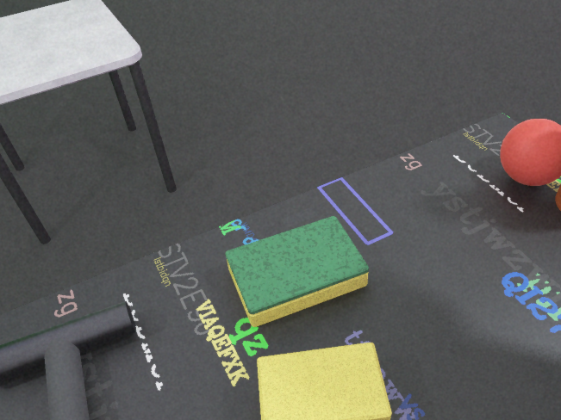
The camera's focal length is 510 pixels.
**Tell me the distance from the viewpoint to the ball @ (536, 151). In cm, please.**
About 46.8 centimetres.

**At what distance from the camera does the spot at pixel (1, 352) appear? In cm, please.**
About 38.9 centimetres.

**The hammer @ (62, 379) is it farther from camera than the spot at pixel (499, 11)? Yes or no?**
No.

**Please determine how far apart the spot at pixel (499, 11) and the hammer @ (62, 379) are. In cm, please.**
About 248.0 centimetres.

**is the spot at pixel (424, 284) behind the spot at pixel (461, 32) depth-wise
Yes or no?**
No.

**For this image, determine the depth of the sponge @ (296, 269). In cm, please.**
About 42.5 centimetres.

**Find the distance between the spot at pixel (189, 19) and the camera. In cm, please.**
About 243.1 centimetres.

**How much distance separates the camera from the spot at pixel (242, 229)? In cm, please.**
About 49.7 centimetres.

